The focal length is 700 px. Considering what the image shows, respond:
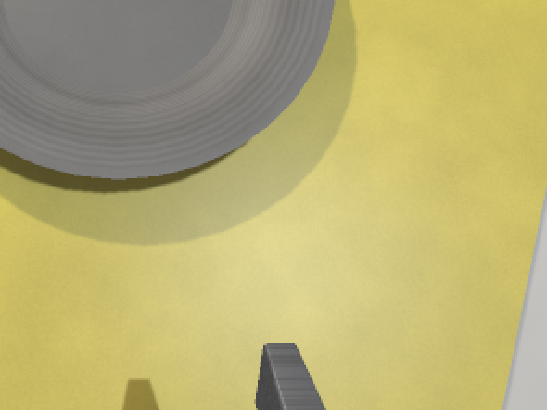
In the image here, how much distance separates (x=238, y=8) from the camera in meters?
0.236

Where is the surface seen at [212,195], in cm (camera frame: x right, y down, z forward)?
(-2.0, -0.3, 22.6)

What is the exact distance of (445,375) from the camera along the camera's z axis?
0.760ft

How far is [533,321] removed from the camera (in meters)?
0.243

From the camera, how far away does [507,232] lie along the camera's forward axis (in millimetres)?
246

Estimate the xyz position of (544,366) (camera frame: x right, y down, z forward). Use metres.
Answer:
(0.076, 0.047, 0.241)

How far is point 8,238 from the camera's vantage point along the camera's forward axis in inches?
8.19

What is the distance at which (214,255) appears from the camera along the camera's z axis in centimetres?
22.2

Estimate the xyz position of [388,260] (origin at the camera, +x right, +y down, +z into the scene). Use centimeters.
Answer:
(3.3, 1.7, 23.5)

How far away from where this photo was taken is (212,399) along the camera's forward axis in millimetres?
214

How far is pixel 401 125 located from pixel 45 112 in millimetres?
117

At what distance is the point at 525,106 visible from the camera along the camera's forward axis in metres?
0.257

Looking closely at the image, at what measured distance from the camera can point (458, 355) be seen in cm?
23.4
